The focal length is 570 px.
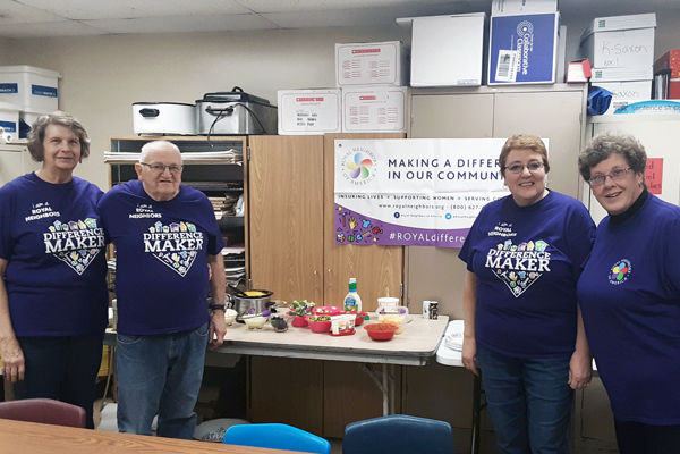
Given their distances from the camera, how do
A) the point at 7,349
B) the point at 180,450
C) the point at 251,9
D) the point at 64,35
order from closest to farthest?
the point at 180,450 → the point at 7,349 → the point at 251,9 → the point at 64,35

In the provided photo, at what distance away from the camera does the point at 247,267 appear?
142 inches

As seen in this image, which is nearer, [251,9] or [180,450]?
[180,450]

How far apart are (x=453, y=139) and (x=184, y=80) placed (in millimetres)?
2191

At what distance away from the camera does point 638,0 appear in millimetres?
3209

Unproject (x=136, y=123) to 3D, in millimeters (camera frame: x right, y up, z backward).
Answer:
(-1312, 669, -3658)

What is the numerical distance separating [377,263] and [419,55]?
1.22 metres

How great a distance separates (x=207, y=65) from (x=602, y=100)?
8.90ft

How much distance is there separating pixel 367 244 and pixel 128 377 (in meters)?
1.55

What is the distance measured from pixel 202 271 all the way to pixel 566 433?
5.33 feet

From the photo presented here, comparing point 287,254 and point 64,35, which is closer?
point 287,254

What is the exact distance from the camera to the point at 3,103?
13.0ft

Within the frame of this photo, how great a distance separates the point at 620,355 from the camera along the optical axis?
5.89 feet

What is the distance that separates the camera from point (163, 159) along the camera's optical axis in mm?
2406

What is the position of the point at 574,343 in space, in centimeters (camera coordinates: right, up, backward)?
(87, -43, -211)

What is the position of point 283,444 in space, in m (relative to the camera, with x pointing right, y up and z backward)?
(-0.17, -0.67, -1.75)

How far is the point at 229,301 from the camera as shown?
3461 millimetres

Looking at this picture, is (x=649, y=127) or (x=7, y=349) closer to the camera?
(x=7, y=349)

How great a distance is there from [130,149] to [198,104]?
0.63 m

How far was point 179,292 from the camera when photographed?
2.42 metres

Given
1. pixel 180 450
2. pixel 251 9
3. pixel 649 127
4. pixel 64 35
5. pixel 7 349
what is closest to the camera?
pixel 180 450

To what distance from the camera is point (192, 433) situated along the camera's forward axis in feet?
8.68

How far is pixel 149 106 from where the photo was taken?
11.9 feet
